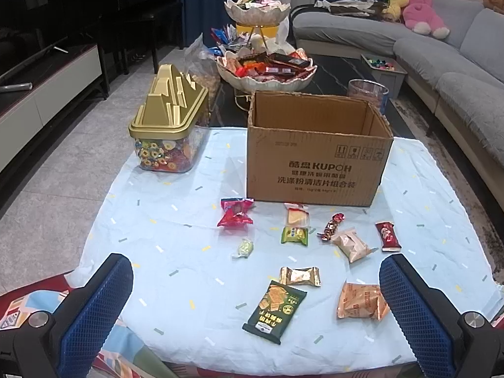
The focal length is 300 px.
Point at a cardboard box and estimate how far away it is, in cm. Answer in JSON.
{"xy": [312, 150], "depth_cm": 46.3}
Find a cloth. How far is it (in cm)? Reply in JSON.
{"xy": [195, 294], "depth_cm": 39.3}
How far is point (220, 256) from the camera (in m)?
0.45
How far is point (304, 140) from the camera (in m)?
0.45
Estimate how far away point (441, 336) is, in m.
0.06
